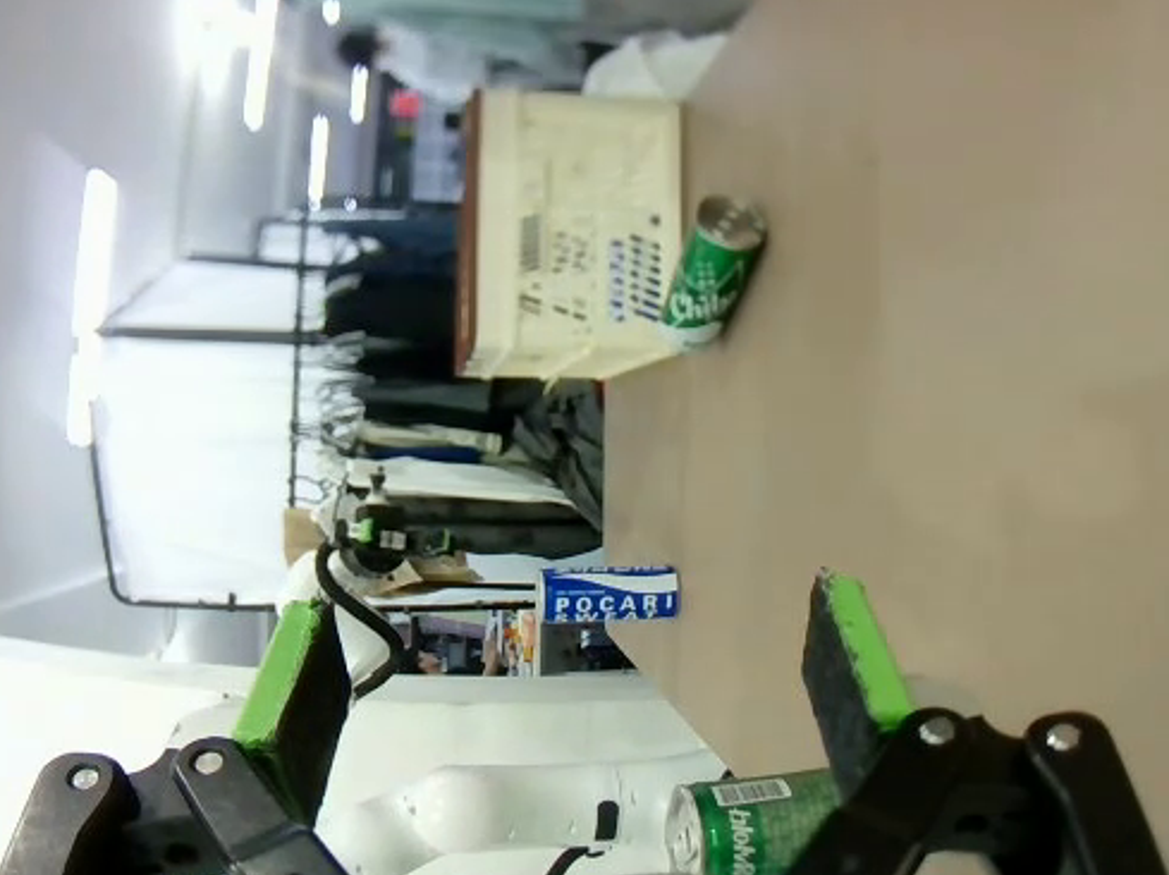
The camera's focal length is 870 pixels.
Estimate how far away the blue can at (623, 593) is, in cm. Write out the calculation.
Physical span ≈ 13.2 cm
Endpoints: (538, 597), (677, 591)
Span in the image = √((677 - 538)² + (597 - 591)²) = 139 px
Distance from the camera = focal length × physical span / span in the image = 870 × 13.2 / 139 = 82.6 cm
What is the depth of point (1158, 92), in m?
0.238
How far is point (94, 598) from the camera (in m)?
2.727
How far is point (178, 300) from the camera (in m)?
2.465
